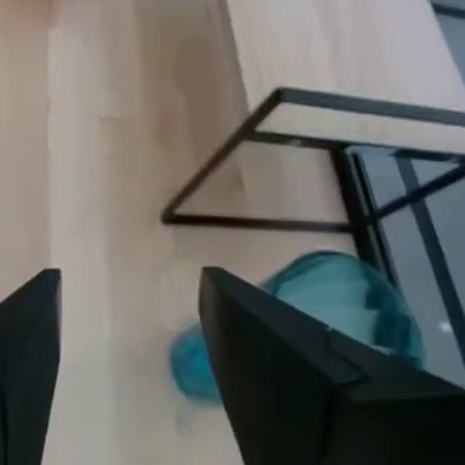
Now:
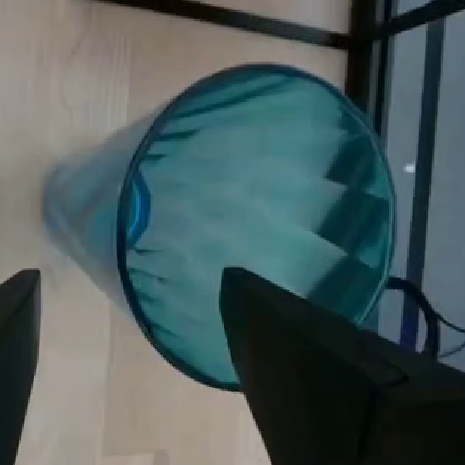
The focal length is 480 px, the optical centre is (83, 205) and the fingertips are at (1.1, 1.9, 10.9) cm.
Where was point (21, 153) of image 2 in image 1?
[150, 335]
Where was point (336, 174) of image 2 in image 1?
[370, 305]
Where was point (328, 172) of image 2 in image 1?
[369, 304]
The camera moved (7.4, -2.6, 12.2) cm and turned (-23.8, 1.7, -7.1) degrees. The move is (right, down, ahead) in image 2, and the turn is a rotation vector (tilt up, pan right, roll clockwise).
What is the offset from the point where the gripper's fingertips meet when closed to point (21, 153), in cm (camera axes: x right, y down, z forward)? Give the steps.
Match in image 1: (150, 335)
Lens distortion: small
With the camera's turn undone = (150, 335) rotated by (23.8, -1.7, 7.1) degrees = (130, 139)
Shift in x = 130 − 21 = 109 px
Pixels from centre = 130 − 83 = 47 px
Depth = (focal length × move right − pixels from centre × move ahead) ÷ shift = (480 × 7.4 − 47 × 12.2) ÷ 109 = (3552 − 573.4) ÷ 109 = 2978.6 ÷ 109 = 27.3 cm
Right of the camera = (x − centre x) × depth ÷ focal length = (21 − 83) × 27.3 ÷ 480 = -3.5 cm
Down from the camera = (y − centre y) × depth ÷ focal length = (153 − 205) × 27.3 ÷ 480 = -3.0 cm
Offset = (right, down, depth) − fingertips = (-3.5, -3.0, 27.3) − (1.1, 1.9, 10.9) = (-4.6, -4.9, 16.4) cm
Between the fingers? no
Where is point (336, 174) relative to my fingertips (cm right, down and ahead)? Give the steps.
Match in image 1: (370, 305)
Lens distortion: too large to triangulate
Depth by eye ≈ 14.8 cm
Right of the camera = (x − centre x) × depth ÷ focal length = (336 − 83) × 14.8 ÷ 480 = 7.8 cm
Down from the camera = (y − centre y) × depth ÷ focal length = (174 − 205) × 14.8 ÷ 480 = -1.0 cm
Offset = (right, down, depth) − fingertips = (7.8, -1.0, 14.8) − (1.1, 1.9, 10.9) = (6.7, -2.9, 3.9) cm
Between the fingers? no
